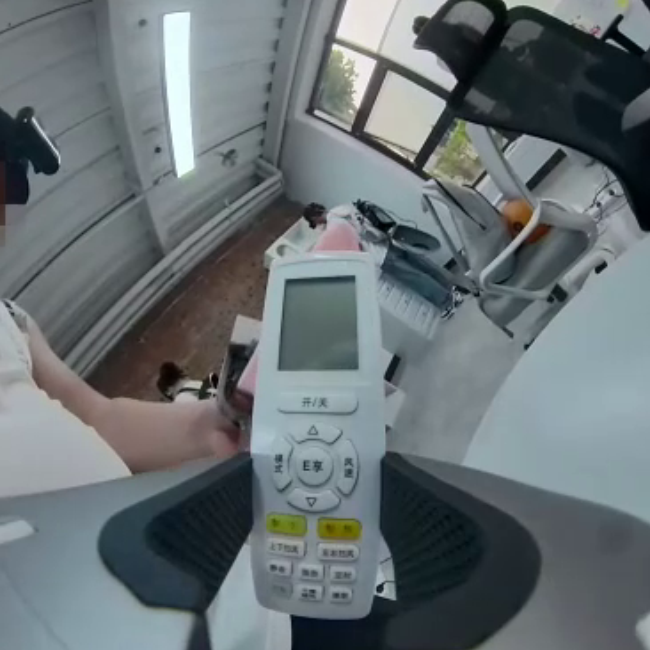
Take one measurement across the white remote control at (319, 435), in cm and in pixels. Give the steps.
Actual size ≈ 4.9 cm
Opposite edges: (252, 434), (384, 436)
Size in pixels = √((384 - 252)² + (436 - 434)²) = 132 px
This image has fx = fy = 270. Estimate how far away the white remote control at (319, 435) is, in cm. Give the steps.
Distance = focal length · actual size / size in pixels = 270 · 4.9 / 132 = 10.0 cm
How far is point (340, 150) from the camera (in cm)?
259.4
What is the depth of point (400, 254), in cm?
231.9
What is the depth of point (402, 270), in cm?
237.7
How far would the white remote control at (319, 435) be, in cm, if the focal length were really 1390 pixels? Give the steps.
Distance = focal length · actual size / size in pixels = 1390 · 4.9 / 132 = 51.6 cm
